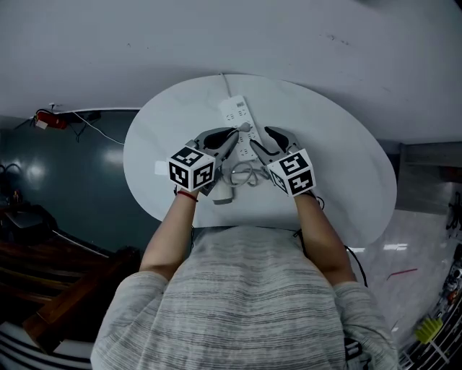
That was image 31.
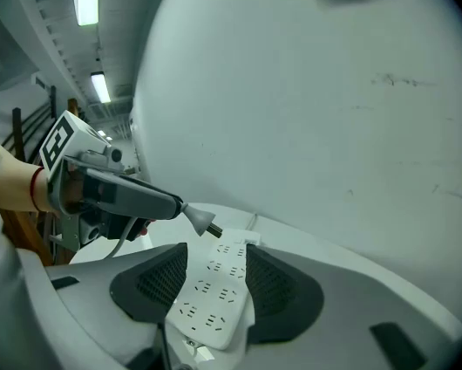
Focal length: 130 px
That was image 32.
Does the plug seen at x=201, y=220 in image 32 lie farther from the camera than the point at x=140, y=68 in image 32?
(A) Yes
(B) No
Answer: B
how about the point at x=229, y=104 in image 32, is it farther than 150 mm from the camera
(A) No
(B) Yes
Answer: B
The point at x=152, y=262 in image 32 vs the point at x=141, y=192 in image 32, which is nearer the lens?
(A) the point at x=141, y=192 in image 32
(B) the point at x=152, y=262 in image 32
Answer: B
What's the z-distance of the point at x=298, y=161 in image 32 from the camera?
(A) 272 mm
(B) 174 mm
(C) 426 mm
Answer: A
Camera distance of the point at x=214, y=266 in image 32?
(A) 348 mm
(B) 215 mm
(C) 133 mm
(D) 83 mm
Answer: B
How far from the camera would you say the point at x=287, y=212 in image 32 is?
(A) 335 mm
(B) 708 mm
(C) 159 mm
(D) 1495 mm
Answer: A
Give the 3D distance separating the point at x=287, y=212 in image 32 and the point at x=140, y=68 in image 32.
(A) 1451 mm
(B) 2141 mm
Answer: B
